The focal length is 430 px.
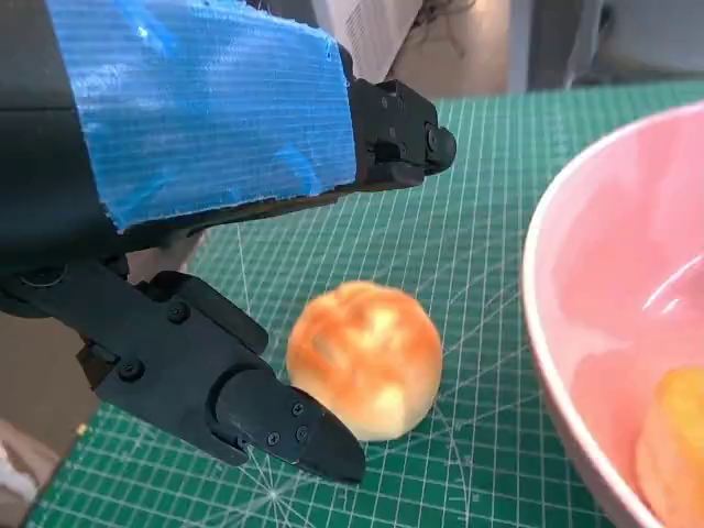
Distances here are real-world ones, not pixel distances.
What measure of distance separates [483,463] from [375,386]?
0.200ft

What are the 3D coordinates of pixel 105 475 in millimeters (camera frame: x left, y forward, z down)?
(128, 222, 109)

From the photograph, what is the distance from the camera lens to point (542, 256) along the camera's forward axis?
0.14 m

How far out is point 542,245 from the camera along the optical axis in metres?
0.14

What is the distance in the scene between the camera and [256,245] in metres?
0.32

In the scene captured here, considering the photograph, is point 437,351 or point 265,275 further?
point 265,275

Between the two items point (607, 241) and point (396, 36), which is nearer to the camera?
point (607, 241)

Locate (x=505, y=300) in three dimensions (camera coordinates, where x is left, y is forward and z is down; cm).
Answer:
(-8.6, 24.1, 1.9)

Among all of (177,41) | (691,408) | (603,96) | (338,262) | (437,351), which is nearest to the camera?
(177,41)

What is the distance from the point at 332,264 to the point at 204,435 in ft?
0.68

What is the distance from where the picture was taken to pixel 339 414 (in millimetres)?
183

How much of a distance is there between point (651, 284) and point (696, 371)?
65 millimetres

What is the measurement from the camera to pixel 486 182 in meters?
0.31

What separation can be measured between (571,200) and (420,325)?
0.08 metres

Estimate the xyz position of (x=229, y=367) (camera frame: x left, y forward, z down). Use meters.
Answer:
(0.025, 0.088, 0.021)

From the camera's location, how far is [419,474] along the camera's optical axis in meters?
0.19

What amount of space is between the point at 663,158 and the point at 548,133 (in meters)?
0.17

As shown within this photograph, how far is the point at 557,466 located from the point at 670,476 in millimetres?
49

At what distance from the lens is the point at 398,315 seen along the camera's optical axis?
0.19m

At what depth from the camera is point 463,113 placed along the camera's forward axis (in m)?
0.38

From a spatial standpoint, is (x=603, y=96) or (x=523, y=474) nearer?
(x=523, y=474)

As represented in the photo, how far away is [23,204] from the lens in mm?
51

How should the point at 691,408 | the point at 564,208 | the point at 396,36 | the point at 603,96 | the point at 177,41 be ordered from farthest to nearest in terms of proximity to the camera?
1. the point at 396,36
2. the point at 603,96
3. the point at 564,208
4. the point at 691,408
5. the point at 177,41
